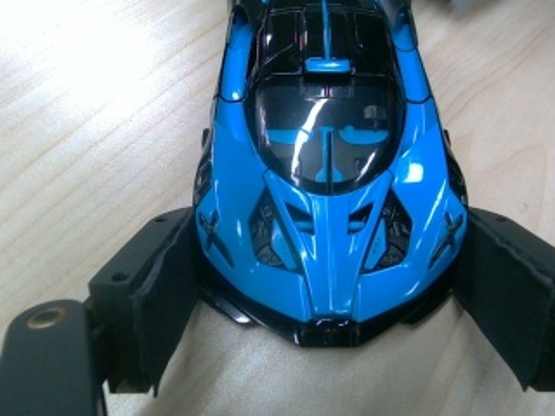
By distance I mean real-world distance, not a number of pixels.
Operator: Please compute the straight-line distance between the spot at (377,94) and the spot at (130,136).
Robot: 0.089 m
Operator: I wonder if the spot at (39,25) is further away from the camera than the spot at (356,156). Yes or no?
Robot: yes
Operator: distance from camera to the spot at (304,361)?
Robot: 0.096 m
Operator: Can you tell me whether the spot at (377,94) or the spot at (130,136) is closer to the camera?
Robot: the spot at (377,94)
